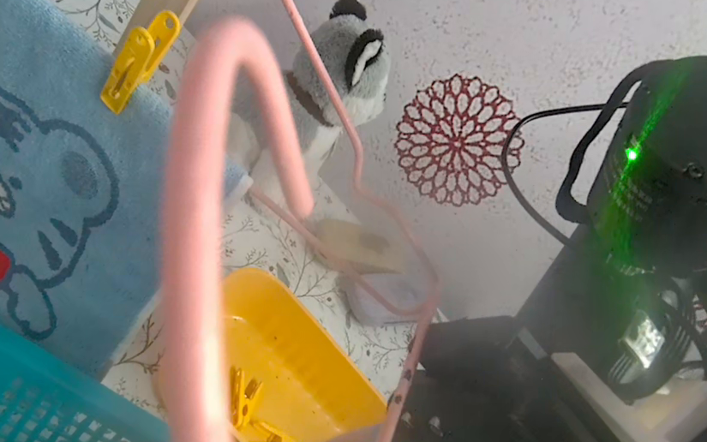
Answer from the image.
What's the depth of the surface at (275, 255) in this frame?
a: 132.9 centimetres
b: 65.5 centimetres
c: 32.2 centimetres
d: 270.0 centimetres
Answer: b
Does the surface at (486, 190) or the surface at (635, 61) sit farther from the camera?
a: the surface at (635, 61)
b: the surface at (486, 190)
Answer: b
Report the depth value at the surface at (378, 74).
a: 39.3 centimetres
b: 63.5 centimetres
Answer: b
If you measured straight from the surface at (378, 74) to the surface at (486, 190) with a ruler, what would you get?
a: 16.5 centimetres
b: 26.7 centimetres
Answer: b
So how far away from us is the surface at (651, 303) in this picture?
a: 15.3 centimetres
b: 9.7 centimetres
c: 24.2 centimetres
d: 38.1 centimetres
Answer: c
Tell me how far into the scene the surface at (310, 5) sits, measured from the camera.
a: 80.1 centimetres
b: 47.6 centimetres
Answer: a
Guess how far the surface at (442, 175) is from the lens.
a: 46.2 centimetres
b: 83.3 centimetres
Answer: b
